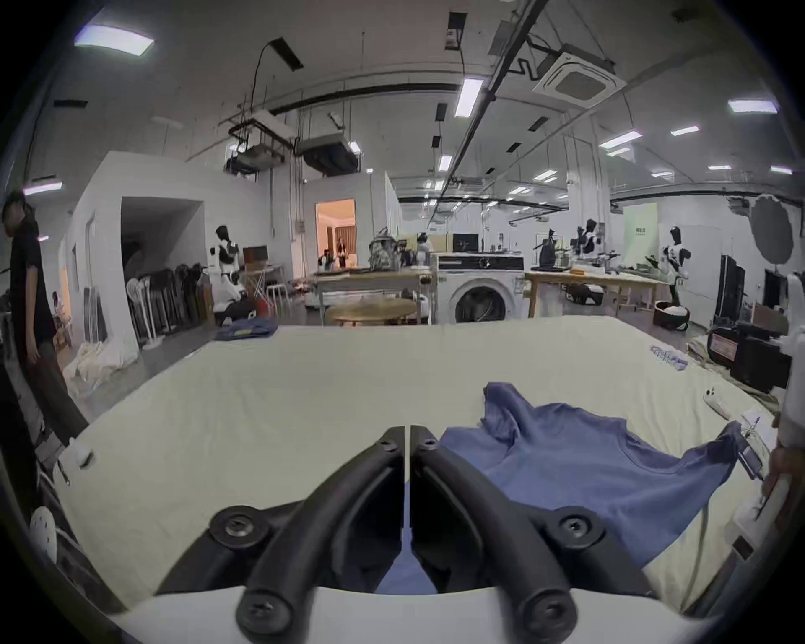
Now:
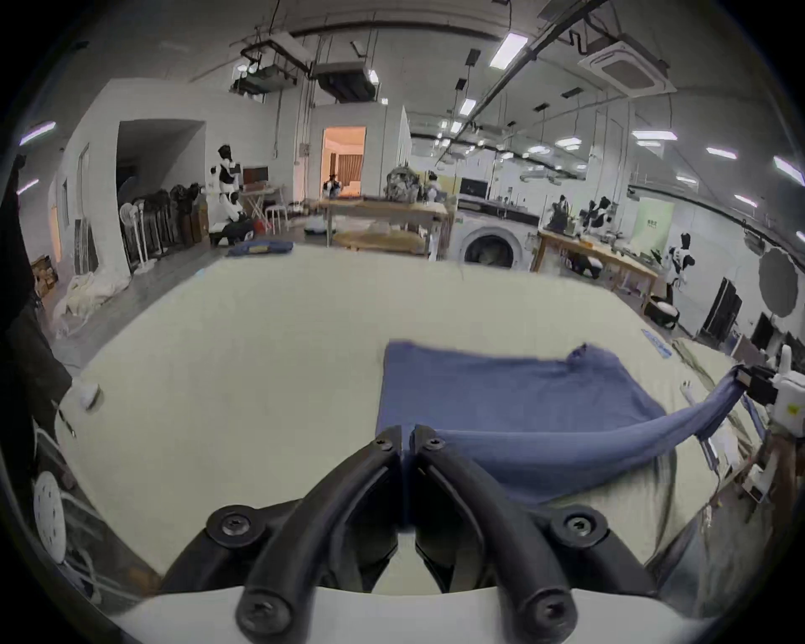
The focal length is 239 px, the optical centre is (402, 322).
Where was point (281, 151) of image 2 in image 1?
[278, 230]
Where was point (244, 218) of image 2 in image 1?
[246, 298]
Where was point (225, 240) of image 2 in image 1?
[229, 320]
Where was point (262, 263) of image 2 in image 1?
[250, 344]
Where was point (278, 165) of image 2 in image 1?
[276, 243]
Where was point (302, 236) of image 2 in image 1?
[304, 313]
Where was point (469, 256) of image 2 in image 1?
[460, 314]
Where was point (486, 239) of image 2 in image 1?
[477, 292]
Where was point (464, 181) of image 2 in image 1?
[456, 237]
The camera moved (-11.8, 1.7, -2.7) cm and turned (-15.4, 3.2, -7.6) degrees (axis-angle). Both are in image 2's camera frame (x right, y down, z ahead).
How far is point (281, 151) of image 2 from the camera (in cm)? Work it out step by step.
Same point in image 1: (278, 230)
Lens distortion: too large to triangulate
Estimated depth: about 432.9 cm
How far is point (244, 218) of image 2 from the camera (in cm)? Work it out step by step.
Same point in image 1: (246, 298)
Lens distortion: too large to triangulate
Estimated depth: about 286.8 cm
